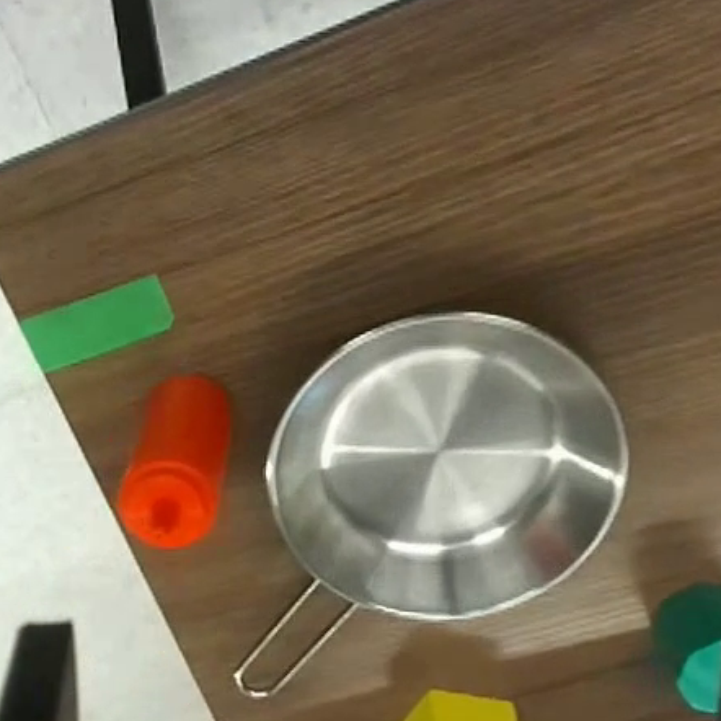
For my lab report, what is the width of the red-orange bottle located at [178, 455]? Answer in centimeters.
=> About 3.3 cm, judging by the image.
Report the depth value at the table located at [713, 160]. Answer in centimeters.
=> It's 42.0 cm away.
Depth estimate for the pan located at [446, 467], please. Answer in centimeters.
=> 49.0 cm.
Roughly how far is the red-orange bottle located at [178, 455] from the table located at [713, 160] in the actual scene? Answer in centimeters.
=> 21.5 cm
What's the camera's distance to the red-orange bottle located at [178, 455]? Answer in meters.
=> 0.410 m.
